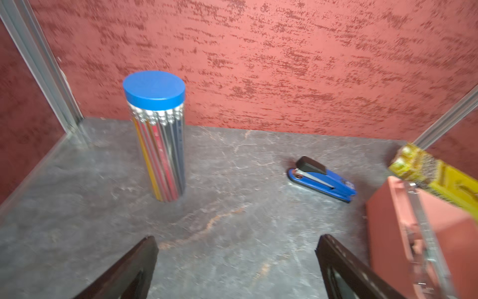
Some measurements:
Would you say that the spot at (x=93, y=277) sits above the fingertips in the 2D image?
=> No.
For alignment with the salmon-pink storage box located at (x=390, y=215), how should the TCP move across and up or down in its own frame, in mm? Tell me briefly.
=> It's 288 millimeters to the right and 158 millimeters down.
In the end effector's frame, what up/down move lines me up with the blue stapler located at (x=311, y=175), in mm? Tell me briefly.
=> It's 144 millimeters down in the gripper's frame.
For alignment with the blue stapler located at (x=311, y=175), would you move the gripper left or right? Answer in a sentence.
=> The blue stapler located at (x=311, y=175) lies to the gripper's right.
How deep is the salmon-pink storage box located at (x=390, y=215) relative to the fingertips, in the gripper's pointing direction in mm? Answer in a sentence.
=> The forward offset of the salmon-pink storage box located at (x=390, y=215) from the gripper's fingertips along the gripper's pointing direction is 164 millimeters.
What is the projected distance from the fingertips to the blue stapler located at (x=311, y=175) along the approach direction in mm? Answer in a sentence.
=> The gripper's remaining advance to be level with the blue stapler located at (x=311, y=175) is 265 millimeters.
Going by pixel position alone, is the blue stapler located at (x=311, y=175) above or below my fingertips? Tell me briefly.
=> In the image, the blue stapler located at (x=311, y=175) is above the fingertips.
